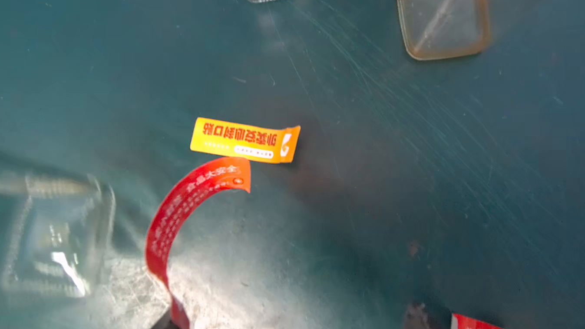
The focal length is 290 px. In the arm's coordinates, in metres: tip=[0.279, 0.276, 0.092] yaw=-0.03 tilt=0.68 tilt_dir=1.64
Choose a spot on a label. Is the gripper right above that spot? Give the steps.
Label: at (226, 138)
Going straight down, the gripper lands at: (300, 281)
Offset right in the image ≈ -0.050 m
Offset up in the image ≈ 0.084 m
Image right, in the arm's axes = (cos(yaw), sin(yaw)) = (cos(-0.03), sin(-0.03)) = (1.000, -0.030)
Image up, in the arm's axes = (-sin(yaw), cos(yaw)) = (0.030, 1.000)
Move = offset right × image right + offset up × image up = -0.050 × (1.000, -0.030) + 0.084 × (0.030, 1.000) = (-0.047, 0.086) m
Goal = tip + move = (0.279, 0.276) + (-0.047, 0.086) = (0.232, 0.362) m
Distance to move = √((-0.047)² + 0.086²) = 0.098 m
Lined up (within 0.02 m)? 0.098 ≥ 0.02, so no
